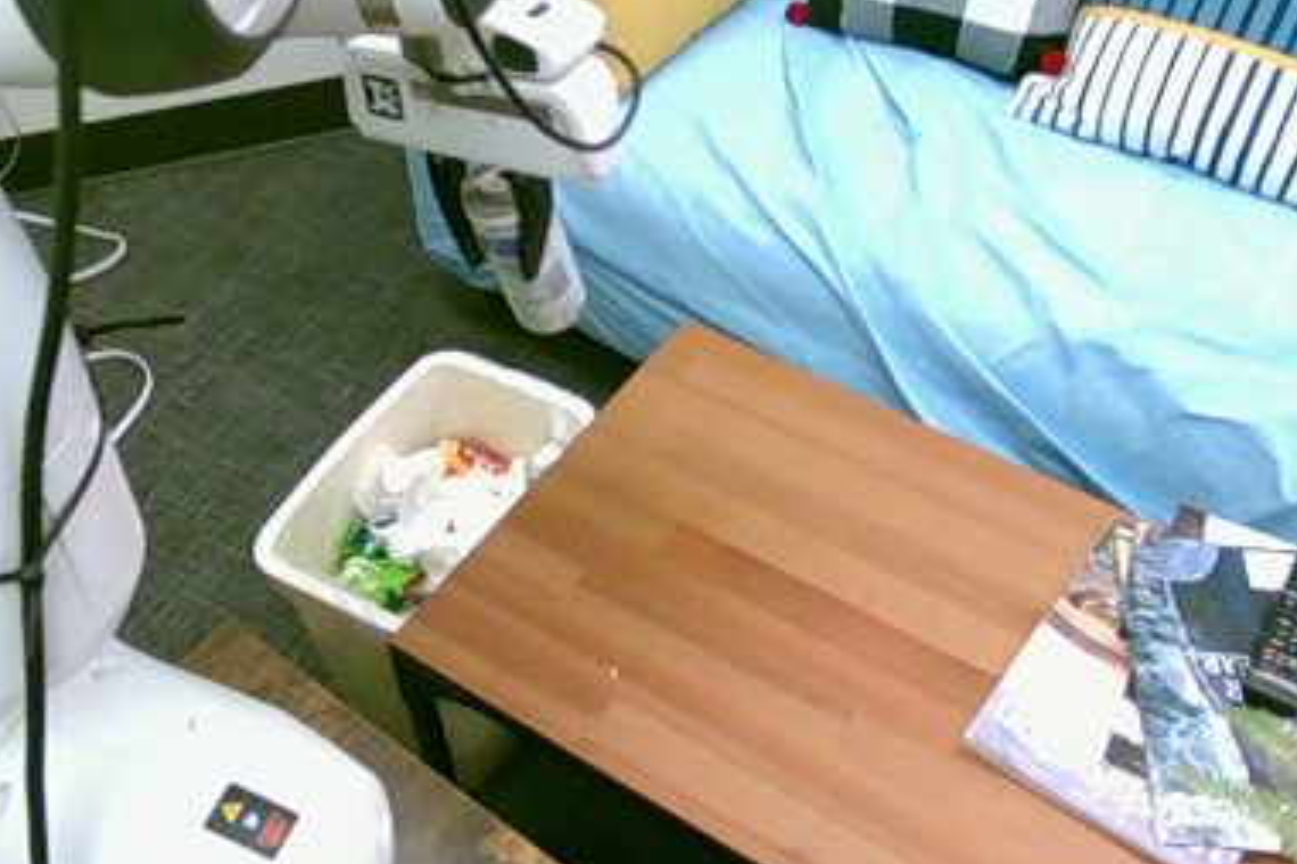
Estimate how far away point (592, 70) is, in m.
0.855
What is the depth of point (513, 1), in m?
0.841
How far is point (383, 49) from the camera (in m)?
0.902
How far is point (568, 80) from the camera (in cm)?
84.1
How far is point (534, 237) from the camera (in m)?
0.954
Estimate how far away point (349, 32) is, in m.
0.756
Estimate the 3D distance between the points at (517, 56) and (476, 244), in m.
0.191
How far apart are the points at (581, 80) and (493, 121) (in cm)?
7.7
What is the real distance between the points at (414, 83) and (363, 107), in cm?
5.5
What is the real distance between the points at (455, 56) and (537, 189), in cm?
11.8
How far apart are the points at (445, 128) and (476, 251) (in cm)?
10.5
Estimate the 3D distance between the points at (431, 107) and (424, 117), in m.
0.012
